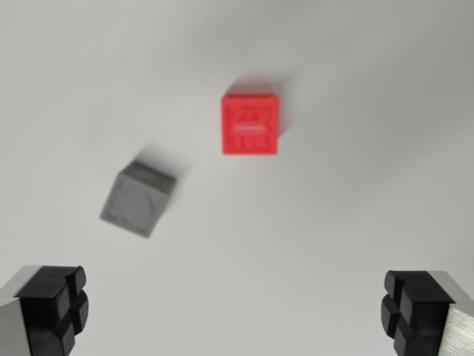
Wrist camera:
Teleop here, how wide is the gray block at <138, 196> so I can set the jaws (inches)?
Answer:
2.2 inches.
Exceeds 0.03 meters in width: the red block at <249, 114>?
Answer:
Yes.
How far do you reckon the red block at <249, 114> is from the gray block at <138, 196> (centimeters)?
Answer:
13.8 centimeters.
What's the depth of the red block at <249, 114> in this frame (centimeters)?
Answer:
35.2 centimeters.
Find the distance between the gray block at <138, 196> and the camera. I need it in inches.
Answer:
14.9 inches.
